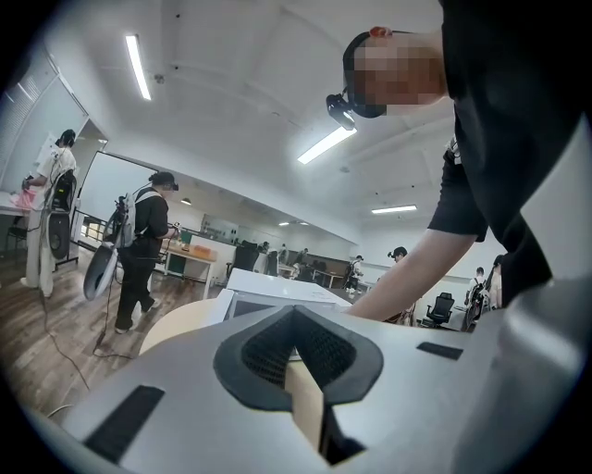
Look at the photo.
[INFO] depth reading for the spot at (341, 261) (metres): 5.84
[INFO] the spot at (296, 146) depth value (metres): 3.10
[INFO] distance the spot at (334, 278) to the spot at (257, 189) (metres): 4.80
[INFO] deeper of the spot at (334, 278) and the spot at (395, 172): spot at (334, 278)
